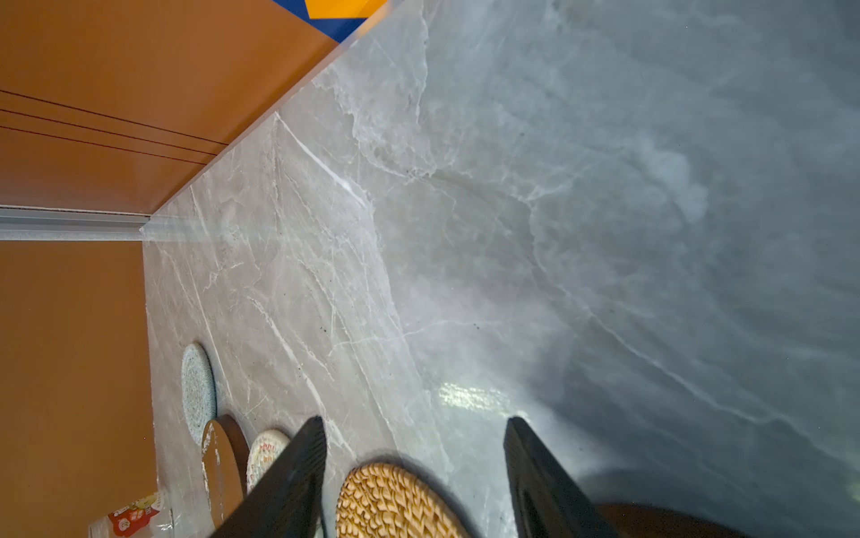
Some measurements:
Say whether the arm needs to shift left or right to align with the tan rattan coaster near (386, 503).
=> left
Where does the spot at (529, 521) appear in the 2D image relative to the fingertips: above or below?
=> Below
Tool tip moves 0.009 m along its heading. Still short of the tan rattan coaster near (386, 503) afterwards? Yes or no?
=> Yes
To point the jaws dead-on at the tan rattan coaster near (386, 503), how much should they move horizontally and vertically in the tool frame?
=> Left: 0.015 m; down: 0.077 m
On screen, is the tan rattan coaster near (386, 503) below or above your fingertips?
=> Below
